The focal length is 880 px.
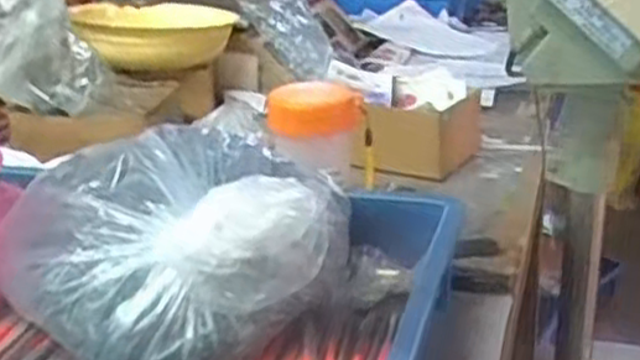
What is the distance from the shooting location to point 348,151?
0.739 meters

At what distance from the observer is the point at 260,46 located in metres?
1.127

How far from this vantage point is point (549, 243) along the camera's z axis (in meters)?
1.775

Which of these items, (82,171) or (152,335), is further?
(82,171)

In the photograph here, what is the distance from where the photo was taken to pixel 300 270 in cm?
47.1

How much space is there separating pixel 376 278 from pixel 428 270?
4.6 cm

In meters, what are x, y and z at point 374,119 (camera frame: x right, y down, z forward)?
(0.054, -0.060, 0.875)

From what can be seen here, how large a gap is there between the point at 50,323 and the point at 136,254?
5.8 cm

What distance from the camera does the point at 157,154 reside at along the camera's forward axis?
21.32 inches

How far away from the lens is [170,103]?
98.7 cm

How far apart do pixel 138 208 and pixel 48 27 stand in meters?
0.481

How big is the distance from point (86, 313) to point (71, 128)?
465mm

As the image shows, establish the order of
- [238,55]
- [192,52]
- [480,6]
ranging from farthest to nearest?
[480,6]
[238,55]
[192,52]

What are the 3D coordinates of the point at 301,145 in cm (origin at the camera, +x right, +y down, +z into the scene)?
(-1.5, -2.9, 72.9)

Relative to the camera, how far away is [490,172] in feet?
2.867

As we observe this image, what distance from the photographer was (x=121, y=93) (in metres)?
0.929

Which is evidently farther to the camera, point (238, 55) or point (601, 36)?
point (238, 55)

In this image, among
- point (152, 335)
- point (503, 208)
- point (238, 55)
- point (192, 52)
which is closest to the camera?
point (152, 335)

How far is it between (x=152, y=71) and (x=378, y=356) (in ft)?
2.045

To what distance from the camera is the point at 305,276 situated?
0.469 metres

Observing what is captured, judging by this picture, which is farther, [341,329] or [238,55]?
[238,55]

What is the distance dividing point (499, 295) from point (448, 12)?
96.1cm

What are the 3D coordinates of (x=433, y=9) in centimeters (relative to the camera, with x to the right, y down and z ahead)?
(20.3, -30.4, 154.8)
